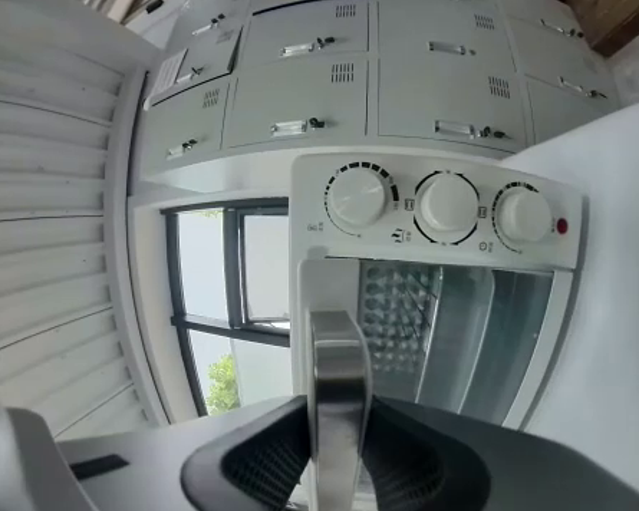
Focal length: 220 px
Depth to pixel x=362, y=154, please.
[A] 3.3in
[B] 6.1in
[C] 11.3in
B

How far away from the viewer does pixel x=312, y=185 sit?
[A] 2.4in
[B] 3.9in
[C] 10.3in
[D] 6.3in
D

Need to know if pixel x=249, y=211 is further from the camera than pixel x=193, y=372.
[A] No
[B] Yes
A

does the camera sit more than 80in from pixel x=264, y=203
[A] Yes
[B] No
B

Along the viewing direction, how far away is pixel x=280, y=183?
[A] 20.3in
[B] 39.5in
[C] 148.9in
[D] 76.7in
B

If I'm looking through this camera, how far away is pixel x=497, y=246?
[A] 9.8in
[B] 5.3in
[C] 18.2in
B

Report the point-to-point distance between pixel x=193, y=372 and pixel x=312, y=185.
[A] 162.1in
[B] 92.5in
B

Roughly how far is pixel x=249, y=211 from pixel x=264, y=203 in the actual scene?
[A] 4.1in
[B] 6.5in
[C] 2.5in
B

